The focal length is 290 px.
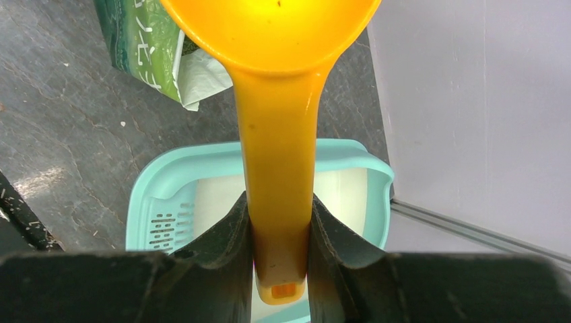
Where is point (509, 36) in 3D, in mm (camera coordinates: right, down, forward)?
(377, -212, 481)

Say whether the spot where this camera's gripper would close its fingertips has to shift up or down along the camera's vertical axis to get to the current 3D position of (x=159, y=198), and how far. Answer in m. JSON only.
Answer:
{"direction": "down", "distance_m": 0.029}

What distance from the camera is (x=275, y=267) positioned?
0.114 m

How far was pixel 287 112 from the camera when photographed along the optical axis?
77 millimetres

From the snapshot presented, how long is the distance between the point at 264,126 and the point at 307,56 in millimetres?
21

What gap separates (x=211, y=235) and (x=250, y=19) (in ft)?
0.202

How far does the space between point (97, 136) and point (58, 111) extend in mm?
55

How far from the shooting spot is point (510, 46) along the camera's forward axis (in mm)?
486

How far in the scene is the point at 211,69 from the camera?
28.0 centimetres

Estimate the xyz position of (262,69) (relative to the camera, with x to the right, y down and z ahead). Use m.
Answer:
(-0.005, -0.022, 0.068)

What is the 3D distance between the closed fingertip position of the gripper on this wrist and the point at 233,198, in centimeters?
41.1

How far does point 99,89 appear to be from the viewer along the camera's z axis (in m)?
0.403

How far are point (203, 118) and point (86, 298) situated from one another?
484 millimetres

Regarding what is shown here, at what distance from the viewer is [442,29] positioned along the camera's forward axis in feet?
1.827

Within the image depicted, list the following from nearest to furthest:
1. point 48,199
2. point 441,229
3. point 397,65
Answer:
point 48,199, point 397,65, point 441,229

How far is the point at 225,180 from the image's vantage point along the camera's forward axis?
531 mm

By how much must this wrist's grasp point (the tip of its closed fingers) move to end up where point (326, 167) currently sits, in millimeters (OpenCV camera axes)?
(67, -10, 305)

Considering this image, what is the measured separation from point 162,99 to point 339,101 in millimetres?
378

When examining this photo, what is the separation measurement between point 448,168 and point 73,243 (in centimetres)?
75.6

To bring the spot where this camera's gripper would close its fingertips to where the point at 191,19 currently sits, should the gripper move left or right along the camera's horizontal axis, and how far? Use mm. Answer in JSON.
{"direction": "left", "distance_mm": 19}

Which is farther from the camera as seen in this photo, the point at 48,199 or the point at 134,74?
the point at 48,199

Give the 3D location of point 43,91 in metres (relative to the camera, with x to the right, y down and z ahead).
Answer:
(-0.310, -0.091, 0.369)

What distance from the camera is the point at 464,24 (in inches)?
20.65

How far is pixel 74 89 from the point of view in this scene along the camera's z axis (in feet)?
1.269

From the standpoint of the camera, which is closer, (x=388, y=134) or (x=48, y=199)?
(x=48, y=199)

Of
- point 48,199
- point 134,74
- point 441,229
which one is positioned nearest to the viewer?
point 134,74

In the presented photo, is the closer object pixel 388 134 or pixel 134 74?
pixel 134 74
